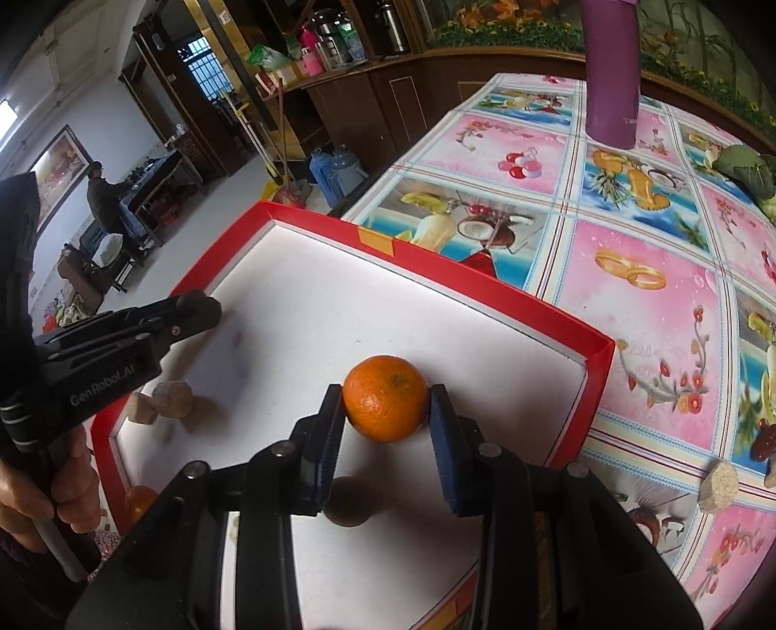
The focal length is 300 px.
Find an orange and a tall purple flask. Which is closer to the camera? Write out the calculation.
Orange: at (383, 392), depth ≈ 10.5 cm
Tall purple flask: at (605, 123), depth ≈ 19.1 cm
Depths: 10.5 < 19.1
Closer: orange
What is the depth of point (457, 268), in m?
0.137
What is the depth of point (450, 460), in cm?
7.5
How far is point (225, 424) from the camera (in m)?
0.148
